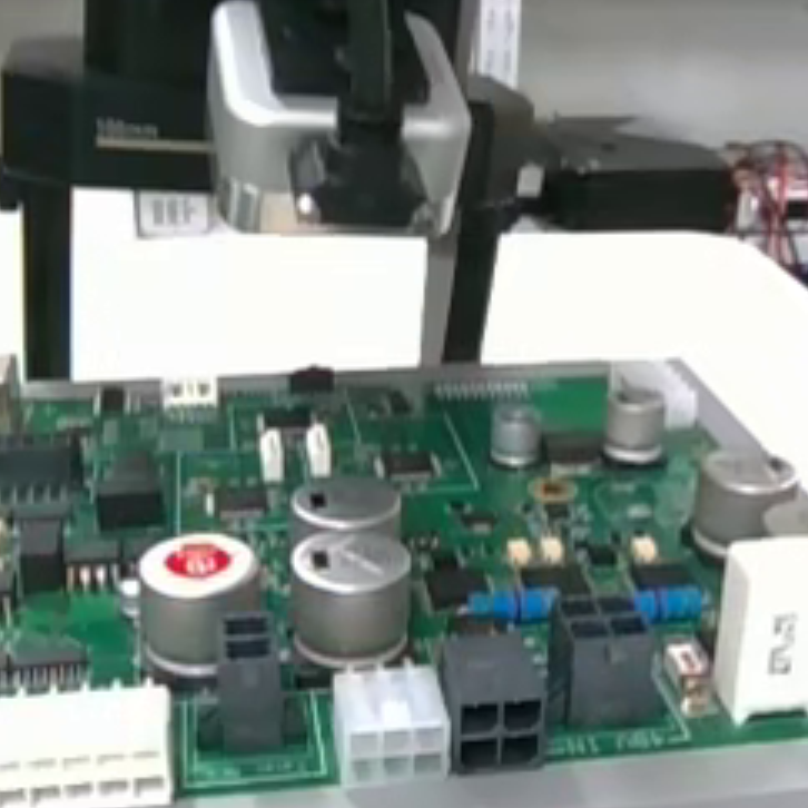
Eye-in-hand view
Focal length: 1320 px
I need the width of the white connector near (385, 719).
1.6 cm
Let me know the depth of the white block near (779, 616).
18.7 cm
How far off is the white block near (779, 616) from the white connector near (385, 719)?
5.8 cm
